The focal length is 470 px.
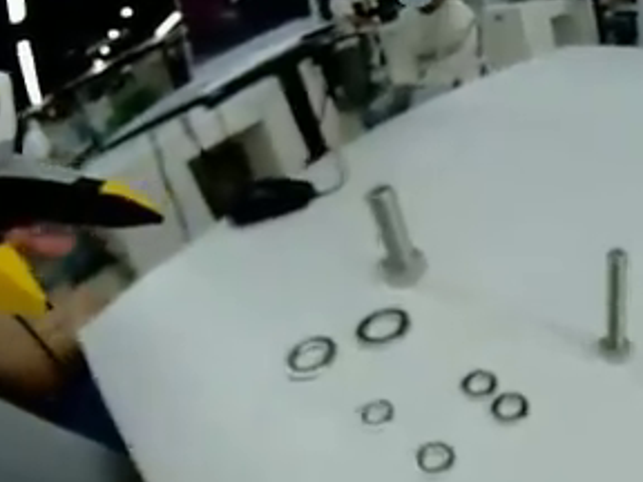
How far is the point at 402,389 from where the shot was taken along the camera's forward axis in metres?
0.24

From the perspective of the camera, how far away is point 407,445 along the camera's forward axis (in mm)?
207

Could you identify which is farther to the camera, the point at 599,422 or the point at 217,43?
the point at 217,43

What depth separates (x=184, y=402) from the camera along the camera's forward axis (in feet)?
1.00

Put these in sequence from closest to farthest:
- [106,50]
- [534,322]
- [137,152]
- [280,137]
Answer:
1. [534,322]
2. [137,152]
3. [280,137]
4. [106,50]

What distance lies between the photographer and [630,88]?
59.2 centimetres

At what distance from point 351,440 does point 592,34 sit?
446.7cm

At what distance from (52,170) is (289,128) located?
2.06 m

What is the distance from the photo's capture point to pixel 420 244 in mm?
368

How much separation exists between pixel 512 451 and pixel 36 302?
0.23 meters

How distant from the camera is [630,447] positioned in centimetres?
15.5

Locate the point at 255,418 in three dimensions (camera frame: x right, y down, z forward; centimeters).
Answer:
(-4.1, 10.3, 26.4)

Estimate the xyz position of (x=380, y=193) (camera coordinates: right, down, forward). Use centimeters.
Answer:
(3.9, -3.3, 31.6)

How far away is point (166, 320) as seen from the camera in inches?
16.90

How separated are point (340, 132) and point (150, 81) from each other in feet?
9.53

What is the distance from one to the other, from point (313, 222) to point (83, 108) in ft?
15.75

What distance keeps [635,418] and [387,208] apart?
0.20 m

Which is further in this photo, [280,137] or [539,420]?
[280,137]

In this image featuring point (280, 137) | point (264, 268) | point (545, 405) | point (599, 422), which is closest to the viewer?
point (599, 422)

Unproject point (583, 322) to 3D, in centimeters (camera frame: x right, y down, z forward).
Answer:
(14.4, 4.0, 23.1)

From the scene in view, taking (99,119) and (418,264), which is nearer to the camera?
(418,264)

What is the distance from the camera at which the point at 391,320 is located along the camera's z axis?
0.973 ft

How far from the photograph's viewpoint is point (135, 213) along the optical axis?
295mm
